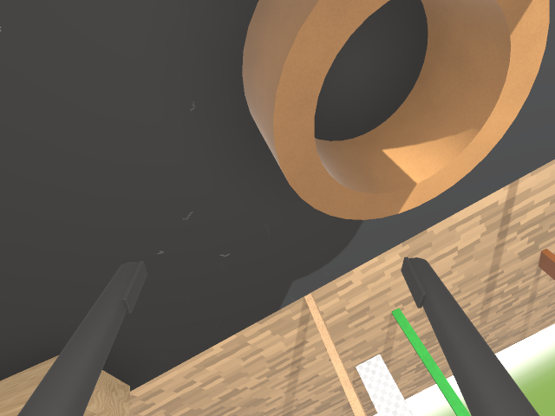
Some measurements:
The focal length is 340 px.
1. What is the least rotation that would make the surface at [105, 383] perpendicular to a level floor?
About 0 deg
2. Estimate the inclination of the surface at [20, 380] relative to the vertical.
About 0 deg
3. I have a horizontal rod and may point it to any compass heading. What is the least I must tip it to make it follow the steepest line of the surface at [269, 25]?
About 90 deg
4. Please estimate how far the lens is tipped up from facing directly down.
About 42 deg
